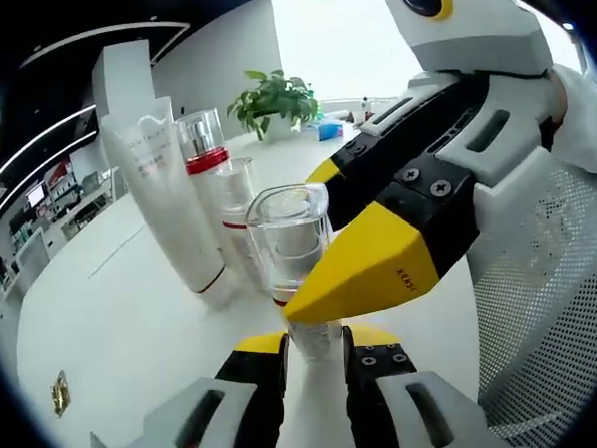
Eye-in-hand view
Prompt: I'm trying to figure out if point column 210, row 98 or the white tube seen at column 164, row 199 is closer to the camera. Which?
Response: The white tube seen at column 164, row 199

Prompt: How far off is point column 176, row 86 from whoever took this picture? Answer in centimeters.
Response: ~246.4 centimeters

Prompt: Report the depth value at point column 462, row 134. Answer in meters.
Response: ~0.047 meters

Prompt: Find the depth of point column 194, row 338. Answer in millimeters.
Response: ~157 millimeters

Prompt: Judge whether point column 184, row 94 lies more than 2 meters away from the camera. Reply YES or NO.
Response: YES

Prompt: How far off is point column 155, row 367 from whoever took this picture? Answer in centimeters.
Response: ~12.8 centimeters

